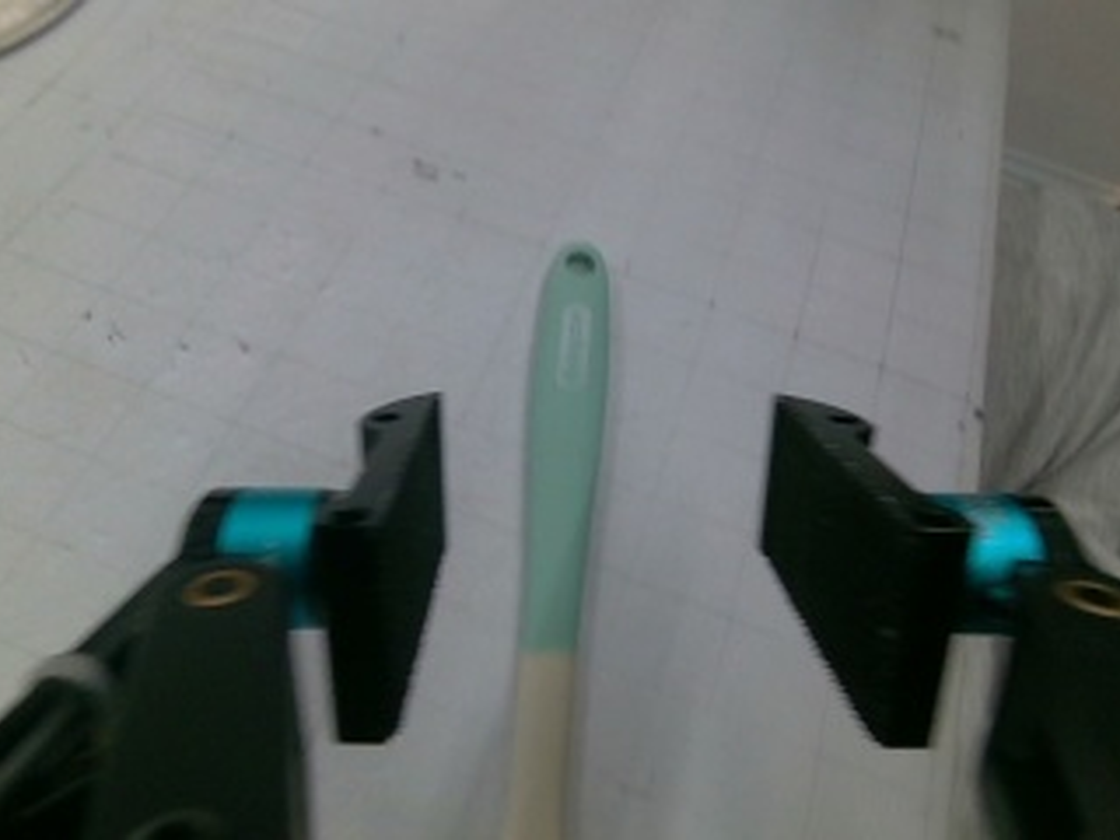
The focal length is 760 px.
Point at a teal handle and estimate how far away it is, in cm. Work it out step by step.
Location: (572, 341)
Edges: (530, 446), (600, 450)
Apparent size = sqrt((600 - 530)^2 + (450 - 446)^2) = 70 px
Physical size ≈ 1.7 cm
Depth = focal length * physical size / apparent size = 760 * 1.7 / 70 = 18.5 cm
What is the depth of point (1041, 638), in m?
0.061
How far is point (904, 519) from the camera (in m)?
0.070
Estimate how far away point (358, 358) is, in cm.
18.8
